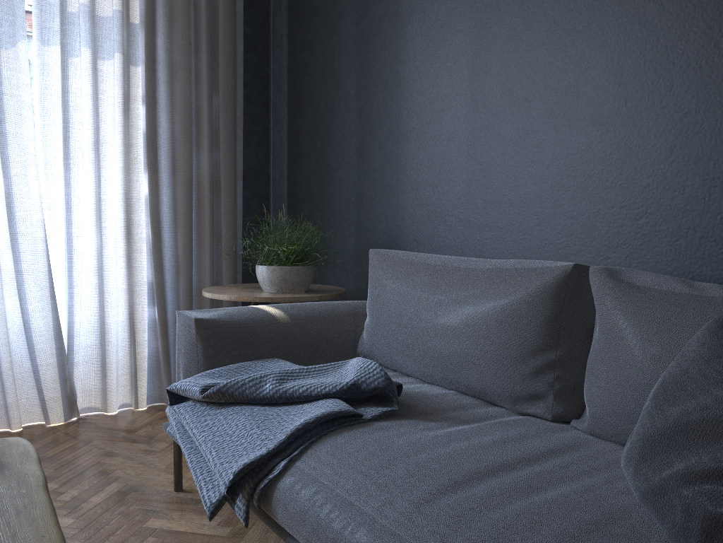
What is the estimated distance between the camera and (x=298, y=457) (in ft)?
4.47

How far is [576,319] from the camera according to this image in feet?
4.89

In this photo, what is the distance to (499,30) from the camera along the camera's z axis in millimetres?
2030

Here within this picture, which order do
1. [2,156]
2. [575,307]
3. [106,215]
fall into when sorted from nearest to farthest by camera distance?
1. [575,307]
2. [2,156]
3. [106,215]

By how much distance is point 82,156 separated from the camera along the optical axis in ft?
8.99

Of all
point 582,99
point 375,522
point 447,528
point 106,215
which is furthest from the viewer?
point 106,215

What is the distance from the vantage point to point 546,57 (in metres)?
1.88

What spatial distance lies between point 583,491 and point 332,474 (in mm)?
475

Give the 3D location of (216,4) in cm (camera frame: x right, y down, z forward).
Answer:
(-71, -135, 306)

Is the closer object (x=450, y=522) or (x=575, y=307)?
(x=450, y=522)

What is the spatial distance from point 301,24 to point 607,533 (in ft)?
9.25

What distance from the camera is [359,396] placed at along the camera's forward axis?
153 centimetres

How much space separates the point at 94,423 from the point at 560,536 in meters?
2.33

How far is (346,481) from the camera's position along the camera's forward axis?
1.22 m

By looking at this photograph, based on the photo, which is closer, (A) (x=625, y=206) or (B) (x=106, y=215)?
(A) (x=625, y=206)

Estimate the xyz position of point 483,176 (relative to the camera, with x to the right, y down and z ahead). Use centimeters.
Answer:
(41, -35, 212)

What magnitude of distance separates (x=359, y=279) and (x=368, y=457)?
5.06 feet

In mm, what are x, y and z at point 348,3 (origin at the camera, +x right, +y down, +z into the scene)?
(-58, -1226, 2762)

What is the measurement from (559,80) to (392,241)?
0.95 meters

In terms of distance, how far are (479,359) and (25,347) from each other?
80.7 inches

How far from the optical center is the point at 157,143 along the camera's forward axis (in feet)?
9.52

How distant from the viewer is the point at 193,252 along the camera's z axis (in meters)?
3.07

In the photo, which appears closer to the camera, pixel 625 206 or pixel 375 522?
pixel 375 522
